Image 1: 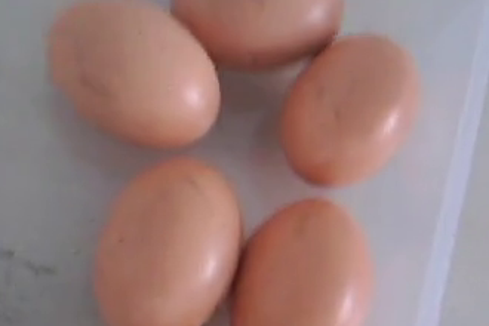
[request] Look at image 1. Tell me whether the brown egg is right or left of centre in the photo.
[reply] Left
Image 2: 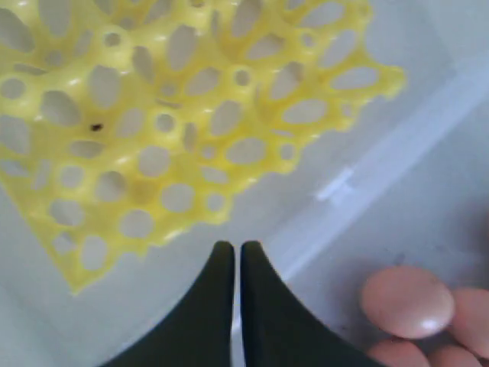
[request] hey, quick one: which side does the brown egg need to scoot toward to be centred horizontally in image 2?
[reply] Left
